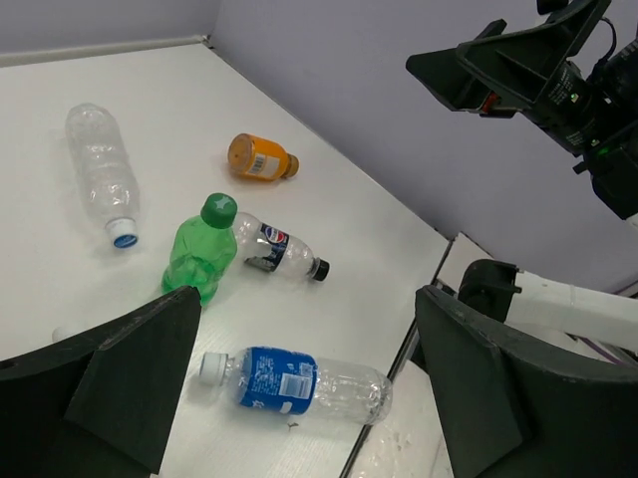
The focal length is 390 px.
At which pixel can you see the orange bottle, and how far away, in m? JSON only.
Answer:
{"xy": [260, 157], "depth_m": 0.601}

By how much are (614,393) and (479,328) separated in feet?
0.155

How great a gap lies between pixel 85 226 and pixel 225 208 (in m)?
0.217

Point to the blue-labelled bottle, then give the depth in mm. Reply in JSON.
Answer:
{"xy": [299, 379], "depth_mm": 394}

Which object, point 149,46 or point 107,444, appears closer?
point 107,444

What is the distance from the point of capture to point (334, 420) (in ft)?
1.475

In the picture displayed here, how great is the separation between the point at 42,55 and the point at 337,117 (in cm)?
54.6

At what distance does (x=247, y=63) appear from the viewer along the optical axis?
924mm

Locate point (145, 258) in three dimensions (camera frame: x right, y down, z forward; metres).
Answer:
(-0.212, 0.017, 0.465)

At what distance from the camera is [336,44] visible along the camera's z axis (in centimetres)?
80.3

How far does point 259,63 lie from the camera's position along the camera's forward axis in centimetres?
90.7

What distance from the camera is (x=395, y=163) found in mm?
859

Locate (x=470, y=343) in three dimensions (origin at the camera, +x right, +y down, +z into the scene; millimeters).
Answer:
(35, 23, 91)

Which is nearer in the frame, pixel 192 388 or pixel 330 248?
pixel 192 388

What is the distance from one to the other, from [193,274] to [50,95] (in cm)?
40.2

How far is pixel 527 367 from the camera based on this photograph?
0.218 feet

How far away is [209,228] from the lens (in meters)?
0.366

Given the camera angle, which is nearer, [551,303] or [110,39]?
[551,303]

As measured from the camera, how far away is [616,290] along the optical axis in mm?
760
